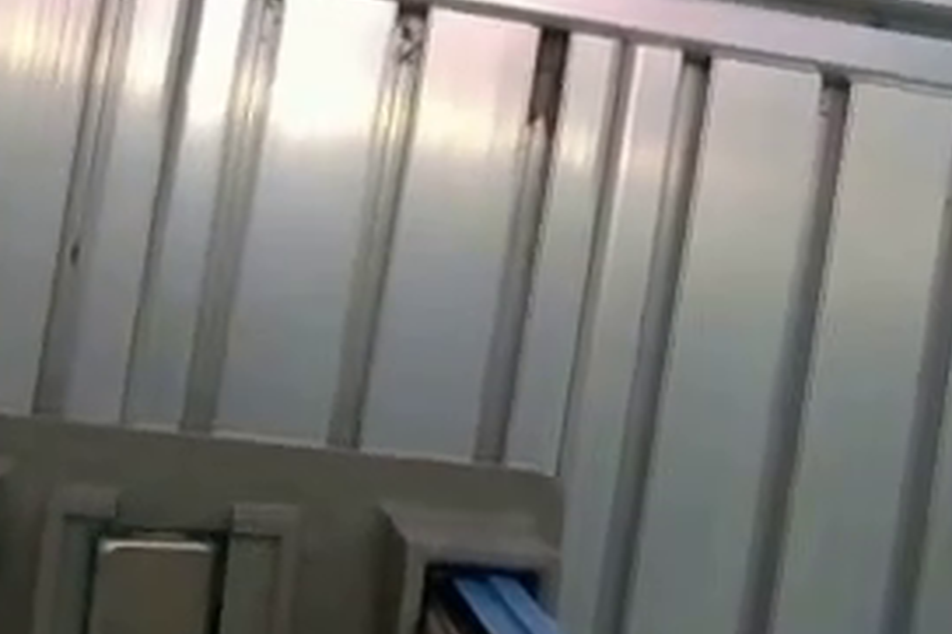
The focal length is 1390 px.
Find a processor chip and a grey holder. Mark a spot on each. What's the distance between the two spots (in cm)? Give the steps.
Processor chip: pixel (152, 597), depth ~ 35.6 cm
Grey holder: pixel (215, 450), depth ~ 36.7 cm
Gap in the image plane ~ 3.9 cm
Depth gap = 36.7 - 35.6 = 1.1 cm
Straight-line distance = sqrt(gap in the image plane**2 + depth gap**2) = sqrt(3.9**2 + 1.1**2) = 4.1 cm
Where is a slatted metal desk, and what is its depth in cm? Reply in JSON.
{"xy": [845, 408], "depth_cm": 38.3}
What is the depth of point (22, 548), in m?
0.36
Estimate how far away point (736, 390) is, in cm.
38.2
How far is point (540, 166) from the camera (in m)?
0.39
